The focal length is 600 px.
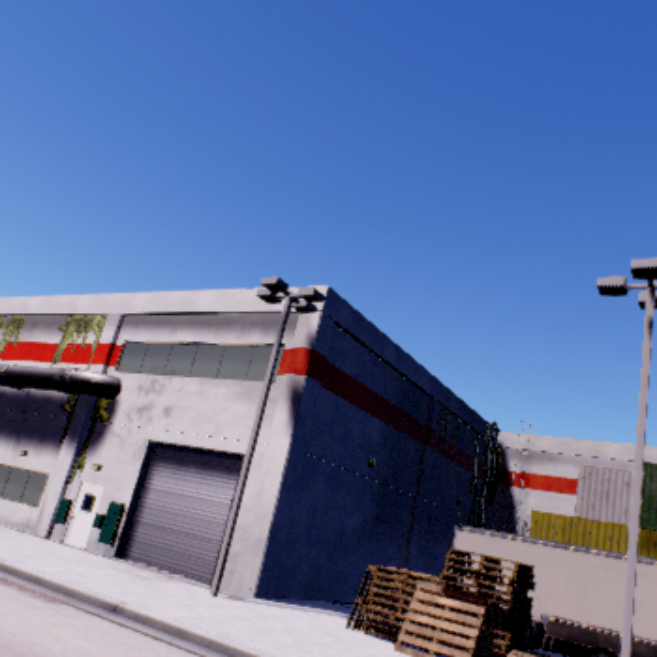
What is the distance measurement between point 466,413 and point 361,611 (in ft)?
62.6

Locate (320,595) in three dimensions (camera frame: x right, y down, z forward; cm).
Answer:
(-27, 1021, 2219)

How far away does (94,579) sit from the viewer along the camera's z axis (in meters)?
16.4

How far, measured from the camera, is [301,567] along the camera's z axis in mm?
21213

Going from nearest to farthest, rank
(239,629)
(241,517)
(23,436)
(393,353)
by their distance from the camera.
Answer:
(239,629) < (241,517) < (393,353) < (23,436)

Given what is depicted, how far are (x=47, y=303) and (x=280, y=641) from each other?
79.1 ft

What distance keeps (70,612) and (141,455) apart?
11.4 meters

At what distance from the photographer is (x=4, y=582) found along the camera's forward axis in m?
14.9

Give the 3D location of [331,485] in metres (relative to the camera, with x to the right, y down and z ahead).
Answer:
(0.17, 6.16, 22.82)

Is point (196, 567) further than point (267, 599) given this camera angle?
Yes

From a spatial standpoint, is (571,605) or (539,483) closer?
(571,605)

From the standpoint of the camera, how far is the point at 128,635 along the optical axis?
39.3 feet

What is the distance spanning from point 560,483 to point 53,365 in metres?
29.3

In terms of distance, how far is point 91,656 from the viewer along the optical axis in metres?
10.0

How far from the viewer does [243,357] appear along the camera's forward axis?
23.5 meters

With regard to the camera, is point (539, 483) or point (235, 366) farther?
point (539, 483)

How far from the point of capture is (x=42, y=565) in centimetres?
1686

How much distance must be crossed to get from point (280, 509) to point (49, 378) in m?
13.4

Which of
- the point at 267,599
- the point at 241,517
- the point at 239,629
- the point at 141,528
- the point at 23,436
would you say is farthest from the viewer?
the point at 23,436

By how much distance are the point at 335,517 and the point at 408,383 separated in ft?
25.9

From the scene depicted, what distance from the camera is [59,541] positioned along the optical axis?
24.6 metres

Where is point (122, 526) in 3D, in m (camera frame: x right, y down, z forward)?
(-7.80, 7.73, 23.15)

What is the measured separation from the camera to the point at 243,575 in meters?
19.3
